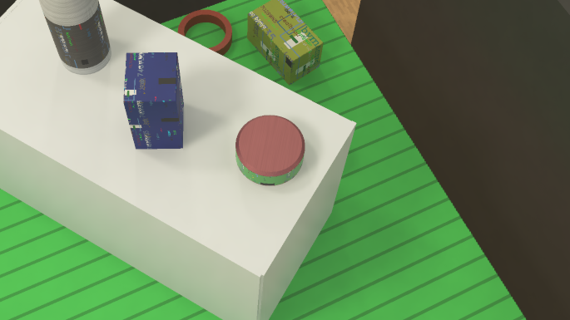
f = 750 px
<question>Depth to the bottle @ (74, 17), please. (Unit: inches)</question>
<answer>34.4in</answer>
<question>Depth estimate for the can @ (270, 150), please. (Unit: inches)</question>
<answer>35.6in</answer>
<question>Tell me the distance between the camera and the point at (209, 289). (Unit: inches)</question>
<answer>40.9in</answer>
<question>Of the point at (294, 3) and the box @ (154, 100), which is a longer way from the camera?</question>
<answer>The point at (294, 3)</answer>
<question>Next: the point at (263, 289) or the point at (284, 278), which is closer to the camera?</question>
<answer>The point at (263, 289)</answer>
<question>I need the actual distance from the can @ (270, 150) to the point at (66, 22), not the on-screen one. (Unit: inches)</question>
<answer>11.2in</answer>
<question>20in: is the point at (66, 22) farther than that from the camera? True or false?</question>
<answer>True</answer>
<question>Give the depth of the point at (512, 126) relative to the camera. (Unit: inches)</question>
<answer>51.1in</answer>
